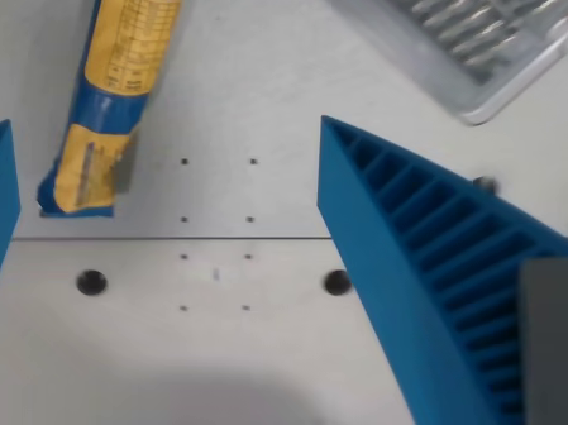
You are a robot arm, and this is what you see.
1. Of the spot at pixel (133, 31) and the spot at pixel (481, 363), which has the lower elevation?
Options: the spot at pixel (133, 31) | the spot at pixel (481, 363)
the spot at pixel (133, 31)
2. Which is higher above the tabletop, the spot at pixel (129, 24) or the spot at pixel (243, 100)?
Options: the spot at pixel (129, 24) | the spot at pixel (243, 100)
the spot at pixel (129, 24)
